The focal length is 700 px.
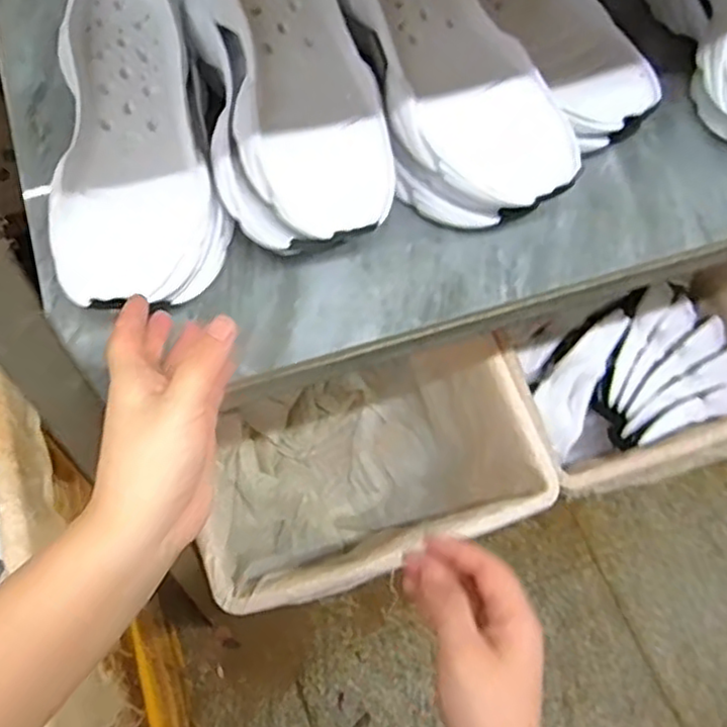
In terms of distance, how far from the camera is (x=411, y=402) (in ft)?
4.381

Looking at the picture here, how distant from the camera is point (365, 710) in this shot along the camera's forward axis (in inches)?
48.73

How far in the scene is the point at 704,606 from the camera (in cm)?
136.8

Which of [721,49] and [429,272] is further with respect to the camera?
[721,49]

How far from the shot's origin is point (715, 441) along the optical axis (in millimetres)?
1020

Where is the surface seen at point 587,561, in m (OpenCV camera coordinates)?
(0.429, 0.383, 1.399)

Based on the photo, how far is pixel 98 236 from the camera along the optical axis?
0.475m

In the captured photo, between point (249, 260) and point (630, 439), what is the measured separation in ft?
2.580

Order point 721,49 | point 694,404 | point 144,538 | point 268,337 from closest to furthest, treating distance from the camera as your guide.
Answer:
point 144,538, point 268,337, point 721,49, point 694,404

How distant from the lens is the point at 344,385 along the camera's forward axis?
1301 millimetres

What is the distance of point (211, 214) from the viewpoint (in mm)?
508

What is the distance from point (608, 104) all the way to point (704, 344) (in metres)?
0.702

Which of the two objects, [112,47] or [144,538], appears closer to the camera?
[144,538]

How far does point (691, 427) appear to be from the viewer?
1.075 metres

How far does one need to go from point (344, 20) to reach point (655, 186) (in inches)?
11.21

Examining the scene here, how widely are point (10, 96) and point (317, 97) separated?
280 millimetres

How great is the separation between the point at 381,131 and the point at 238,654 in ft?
3.432

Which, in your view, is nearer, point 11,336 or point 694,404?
point 11,336

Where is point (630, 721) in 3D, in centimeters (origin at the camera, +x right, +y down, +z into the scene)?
(46.8, 63.3, 128.6)

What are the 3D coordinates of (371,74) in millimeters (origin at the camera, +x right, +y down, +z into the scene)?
(5, -211, 517)

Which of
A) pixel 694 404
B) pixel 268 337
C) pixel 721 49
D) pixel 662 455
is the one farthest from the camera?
pixel 694 404

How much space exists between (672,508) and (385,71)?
4.007 feet

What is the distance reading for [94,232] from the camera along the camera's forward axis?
0.475m
